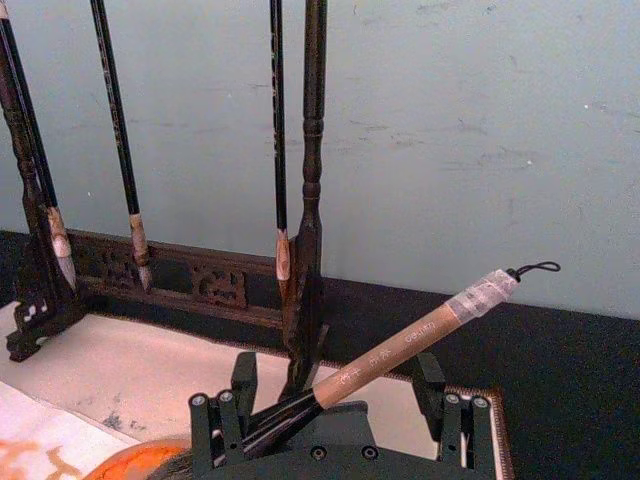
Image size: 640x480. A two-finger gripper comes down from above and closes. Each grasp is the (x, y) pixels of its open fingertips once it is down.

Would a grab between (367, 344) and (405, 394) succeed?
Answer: Yes

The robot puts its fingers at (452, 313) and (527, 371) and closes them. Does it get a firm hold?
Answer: No

